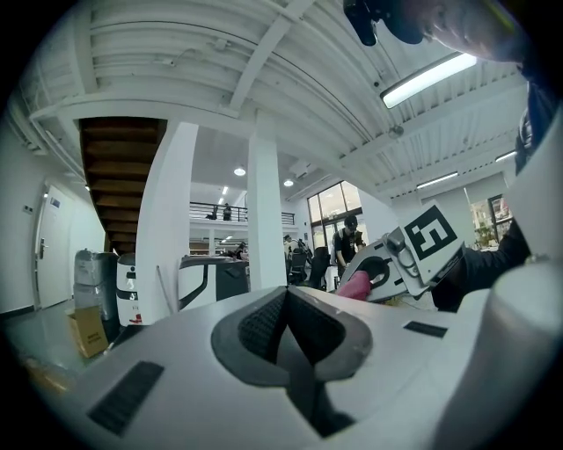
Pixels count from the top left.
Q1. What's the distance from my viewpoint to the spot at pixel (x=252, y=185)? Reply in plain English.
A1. Relative to the camera, the spot at pixel (x=252, y=185) sits at a depth of 43.5 inches.

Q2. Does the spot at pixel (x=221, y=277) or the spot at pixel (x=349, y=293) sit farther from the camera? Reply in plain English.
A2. Of the spot at pixel (x=221, y=277) and the spot at pixel (x=349, y=293), the camera is farther from the spot at pixel (x=221, y=277).

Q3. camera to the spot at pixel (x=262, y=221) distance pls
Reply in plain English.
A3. The spot at pixel (x=262, y=221) appears at a camera distance of 38.7 inches.

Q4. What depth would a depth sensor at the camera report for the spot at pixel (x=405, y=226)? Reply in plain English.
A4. From the viewpoint of this photo, the spot at pixel (x=405, y=226) is 5.6 inches away.

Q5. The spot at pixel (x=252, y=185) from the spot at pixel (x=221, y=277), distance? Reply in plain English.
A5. The straight-line distance between the spot at pixel (x=252, y=185) and the spot at pixel (x=221, y=277) is 35.3 inches.

